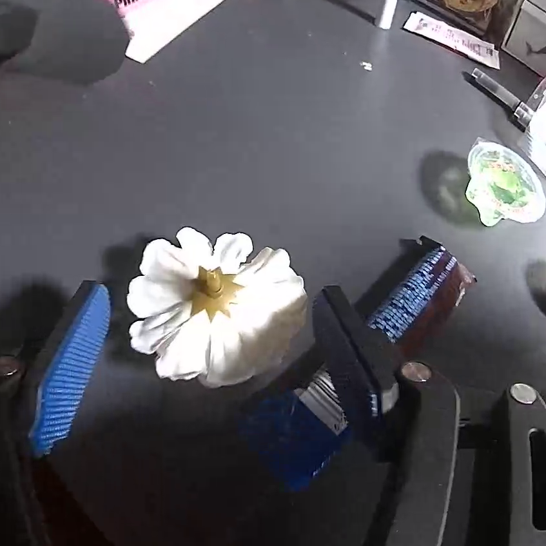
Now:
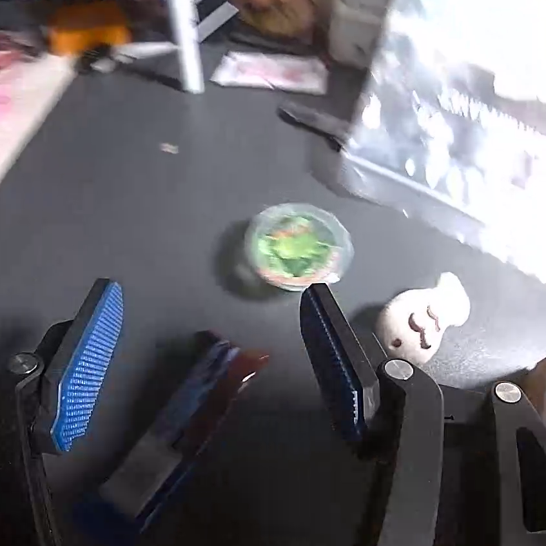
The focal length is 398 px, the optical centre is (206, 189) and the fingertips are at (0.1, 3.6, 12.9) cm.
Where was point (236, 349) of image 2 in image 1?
[454, 260]
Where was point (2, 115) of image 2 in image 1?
out of view
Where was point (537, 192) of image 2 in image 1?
out of view
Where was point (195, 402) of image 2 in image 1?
[419, 301]
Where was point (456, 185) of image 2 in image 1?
out of view
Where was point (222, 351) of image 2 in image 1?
[443, 258]
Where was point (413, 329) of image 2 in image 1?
out of view
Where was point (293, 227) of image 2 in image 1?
[502, 162]
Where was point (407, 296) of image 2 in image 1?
out of view
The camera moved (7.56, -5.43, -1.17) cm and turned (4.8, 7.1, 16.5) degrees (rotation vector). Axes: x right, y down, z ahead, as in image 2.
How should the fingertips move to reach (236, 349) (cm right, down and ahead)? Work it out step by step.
Same point in image 1: (454, 260)
Lens distortion: too large to triangulate
Estimated depth ≈ 15.8 cm
Right of the camera ≈ 1.3 cm
Down from the camera ≈ 6.7 cm
Offset = (right, down, depth) - fingertips = (1.3, 6.7, 15.8) - (0.1, 3.6, 12.9) = (1.2, 3.1, 2.9) cm
Is that point where the fingertips would close? no
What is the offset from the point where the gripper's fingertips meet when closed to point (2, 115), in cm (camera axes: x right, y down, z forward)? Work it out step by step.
Same point in image 1: out of view, so can't triangulate
Estimated depth ≈ 30.6 cm
Right of the camera ≈ -17.5 cm
Down from the camera ≈ -6.3 cm
Offset = (right, down, depth) - fingertips = (-17.5, -6.3, 30.6) - (0.1, 3.6, 12.9) = (-17.6, -9.9, 17.7) cm
Is that point where the fingertips would close? no
